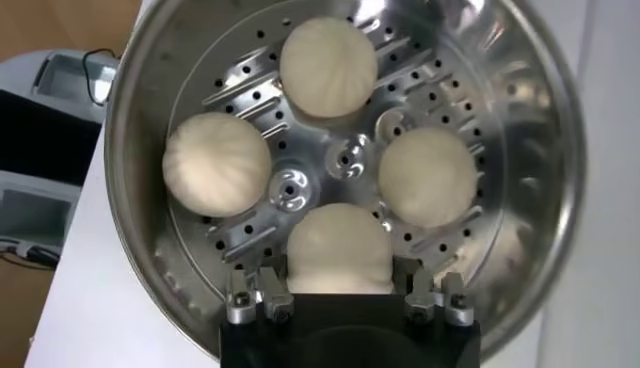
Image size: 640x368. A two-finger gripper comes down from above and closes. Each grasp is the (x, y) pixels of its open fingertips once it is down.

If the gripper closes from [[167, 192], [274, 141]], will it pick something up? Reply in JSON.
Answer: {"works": false, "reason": "blocked"}

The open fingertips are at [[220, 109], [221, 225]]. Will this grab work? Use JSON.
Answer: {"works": true}

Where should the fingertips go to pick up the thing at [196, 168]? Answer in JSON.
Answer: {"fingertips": [[220, 110], [223, 225]]}

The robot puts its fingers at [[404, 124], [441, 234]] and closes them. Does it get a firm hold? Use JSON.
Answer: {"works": true}

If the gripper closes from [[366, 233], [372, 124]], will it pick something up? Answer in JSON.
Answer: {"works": false, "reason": "misses"}

